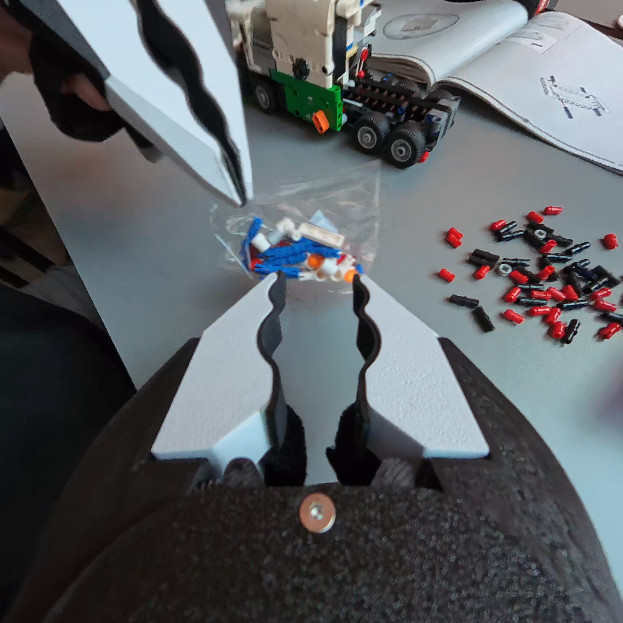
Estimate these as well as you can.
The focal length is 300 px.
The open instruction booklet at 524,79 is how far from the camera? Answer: 268 mm
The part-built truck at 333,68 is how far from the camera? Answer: 223 mm
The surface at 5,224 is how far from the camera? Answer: 1183 mm
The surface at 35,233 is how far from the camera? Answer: 1201 mm
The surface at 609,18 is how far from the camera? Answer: 334 mm
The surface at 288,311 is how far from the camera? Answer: 193 mm
